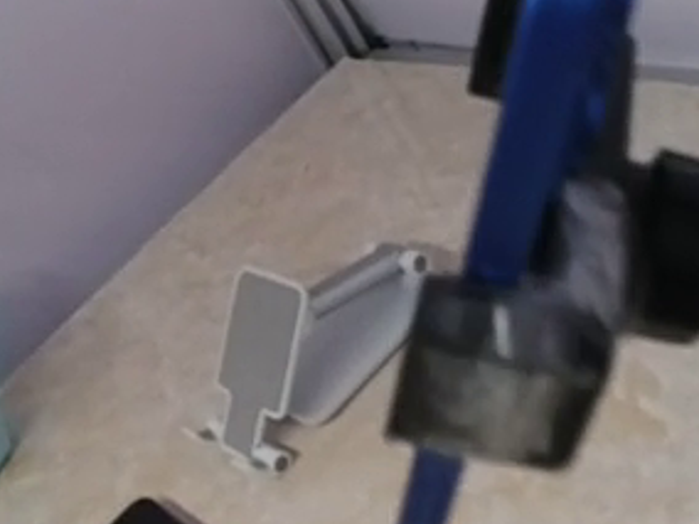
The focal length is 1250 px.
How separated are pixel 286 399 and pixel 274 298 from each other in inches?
1.99

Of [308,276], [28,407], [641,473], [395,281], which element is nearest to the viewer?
[641,473]

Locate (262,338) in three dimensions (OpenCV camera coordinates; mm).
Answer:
(-44, 38, 628)

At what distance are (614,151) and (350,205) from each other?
24.18 inches

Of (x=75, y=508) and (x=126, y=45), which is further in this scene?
(x=126, y=45)

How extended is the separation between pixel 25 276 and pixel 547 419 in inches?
30.76

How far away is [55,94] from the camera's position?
2.881ft

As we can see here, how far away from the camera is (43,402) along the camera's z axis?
788 millimetres

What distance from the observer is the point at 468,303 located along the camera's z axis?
149 mm

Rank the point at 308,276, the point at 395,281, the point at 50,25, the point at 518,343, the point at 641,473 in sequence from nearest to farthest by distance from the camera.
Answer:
the point at 518,343 → the point at 641,473 → the point at 395,281 → the point at 308,276 → the point at 50,25

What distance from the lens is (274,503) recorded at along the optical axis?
0.601m

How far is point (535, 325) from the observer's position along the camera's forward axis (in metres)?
0.147

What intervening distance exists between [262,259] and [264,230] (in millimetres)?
32

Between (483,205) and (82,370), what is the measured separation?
2.226ft

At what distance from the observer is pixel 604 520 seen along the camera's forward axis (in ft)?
1.616

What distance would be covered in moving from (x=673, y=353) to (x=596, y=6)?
441 millimetres

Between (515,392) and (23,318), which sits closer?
(515,392)

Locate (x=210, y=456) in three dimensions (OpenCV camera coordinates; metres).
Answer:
(-0.073, 0.103, 0.657)

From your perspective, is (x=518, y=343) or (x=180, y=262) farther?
(x=180, y=262)

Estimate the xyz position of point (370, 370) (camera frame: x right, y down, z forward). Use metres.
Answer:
(0.011, 0.056, 0.643)

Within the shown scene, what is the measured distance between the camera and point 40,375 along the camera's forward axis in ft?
2.685

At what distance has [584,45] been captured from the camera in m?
0.127

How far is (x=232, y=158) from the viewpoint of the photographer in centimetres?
97.9
